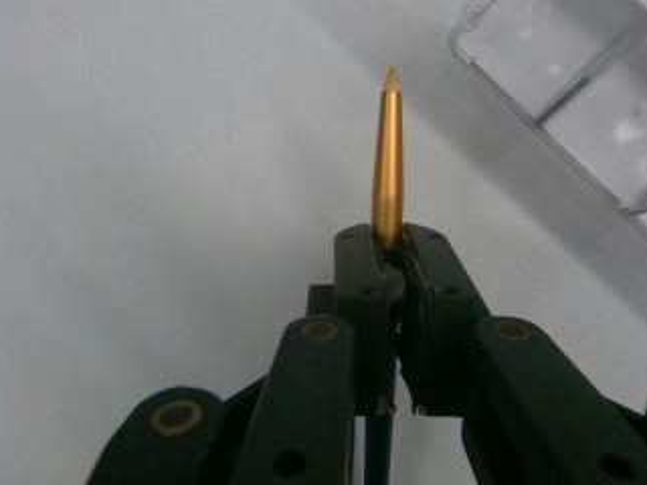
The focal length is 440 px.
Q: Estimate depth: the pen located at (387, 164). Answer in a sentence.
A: The depth is 9.5 centimeters.
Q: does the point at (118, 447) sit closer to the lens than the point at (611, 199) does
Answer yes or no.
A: Yes
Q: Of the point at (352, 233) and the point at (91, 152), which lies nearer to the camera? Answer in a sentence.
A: The point at (352, 233) is nearer the lens.
